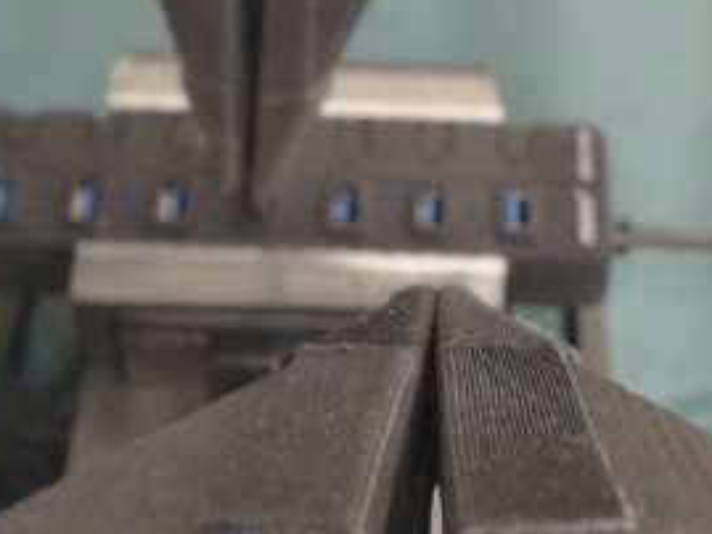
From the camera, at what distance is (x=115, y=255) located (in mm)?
344

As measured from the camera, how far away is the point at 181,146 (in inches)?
14.26

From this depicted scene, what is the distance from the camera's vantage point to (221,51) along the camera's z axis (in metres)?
0.31

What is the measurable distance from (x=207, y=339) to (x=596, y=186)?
0.09 m

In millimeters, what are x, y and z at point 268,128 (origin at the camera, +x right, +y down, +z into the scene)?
(-17, -26, 322)

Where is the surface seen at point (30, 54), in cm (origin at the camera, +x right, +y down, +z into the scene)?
(-8.3, -5.4, 43.7)

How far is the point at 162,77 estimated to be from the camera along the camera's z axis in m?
0.38

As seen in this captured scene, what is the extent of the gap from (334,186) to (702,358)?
92 millimetres

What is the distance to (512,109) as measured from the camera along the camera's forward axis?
42.4cm

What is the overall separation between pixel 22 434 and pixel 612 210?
13.4cm

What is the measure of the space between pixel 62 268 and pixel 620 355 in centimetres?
12.3

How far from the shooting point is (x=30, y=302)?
0.38m

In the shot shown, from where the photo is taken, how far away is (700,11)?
447mm

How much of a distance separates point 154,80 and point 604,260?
110 mm

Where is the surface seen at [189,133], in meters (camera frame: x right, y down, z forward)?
(-0.036, -0.029, 0.364)

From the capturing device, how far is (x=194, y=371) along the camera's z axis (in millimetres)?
349

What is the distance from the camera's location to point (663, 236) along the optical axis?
39.3cm
